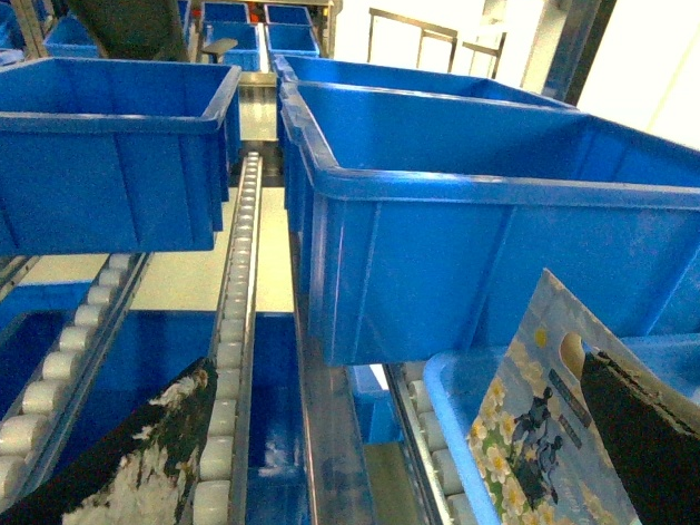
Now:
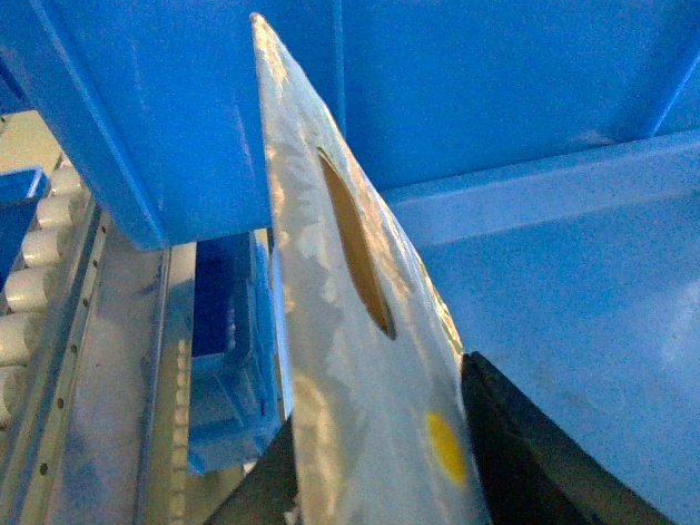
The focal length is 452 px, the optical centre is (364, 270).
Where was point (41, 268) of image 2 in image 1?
[231, 376]
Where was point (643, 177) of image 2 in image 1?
[648, 363]
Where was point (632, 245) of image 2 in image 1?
hidden
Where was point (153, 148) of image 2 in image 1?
[379, 312]
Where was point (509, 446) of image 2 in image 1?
on the gripper
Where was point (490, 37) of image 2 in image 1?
[569, 275]
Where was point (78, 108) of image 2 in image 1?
[360, 288]
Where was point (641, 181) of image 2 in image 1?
[647, 365]
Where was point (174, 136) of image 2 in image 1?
[394, 307]
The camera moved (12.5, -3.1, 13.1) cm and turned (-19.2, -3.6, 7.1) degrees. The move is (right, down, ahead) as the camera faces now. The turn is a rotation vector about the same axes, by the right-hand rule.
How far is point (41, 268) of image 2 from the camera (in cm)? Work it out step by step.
Match in image 1: (231, 376)
Lens distortion: small
Corrected for the turn = (231, 376) rotated by (19.2, 3.6, -7.1) degrees = (269, 236)
Parallax in x = 269 - 41 = 228 px
Pixels from centre = 269 - 364 = -95 px
Depth = (focal length × move right - pixels from centre × move ahead) / parallax = (452 × 12.5 - (-95) × 13.1) / 228 = (5650 - (-1244.5)) / 228 = 6894.5 / 228 = 30.2 cm
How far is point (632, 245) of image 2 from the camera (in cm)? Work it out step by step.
Match in image 1: hidden, so can't triangulate
Estimated depth ≈ 27.6 cm
